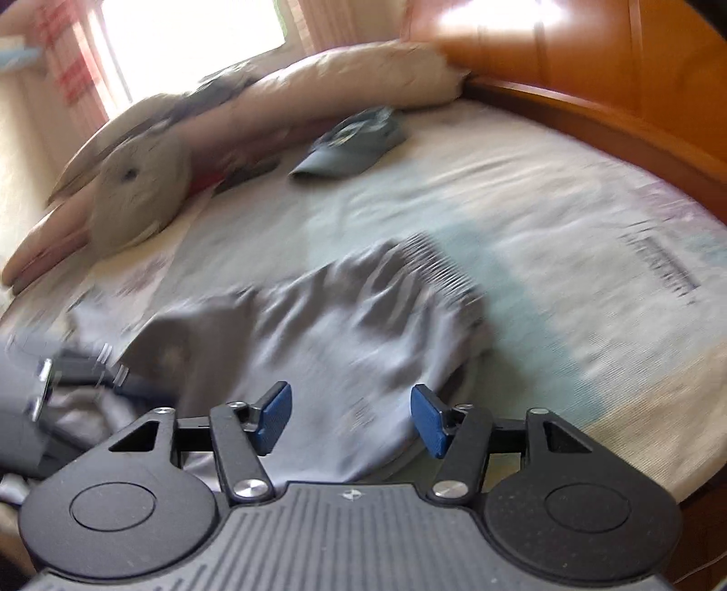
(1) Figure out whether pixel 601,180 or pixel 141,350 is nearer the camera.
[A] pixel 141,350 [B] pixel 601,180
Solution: [A] pixel 141,350
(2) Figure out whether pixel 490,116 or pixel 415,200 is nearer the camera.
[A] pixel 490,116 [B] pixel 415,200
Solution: [B] pixel 415,200
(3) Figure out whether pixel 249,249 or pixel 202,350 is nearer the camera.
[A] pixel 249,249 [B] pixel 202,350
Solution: [B] pixel 202,350
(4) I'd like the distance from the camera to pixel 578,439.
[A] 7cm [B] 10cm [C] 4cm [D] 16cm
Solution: [A] 7cm
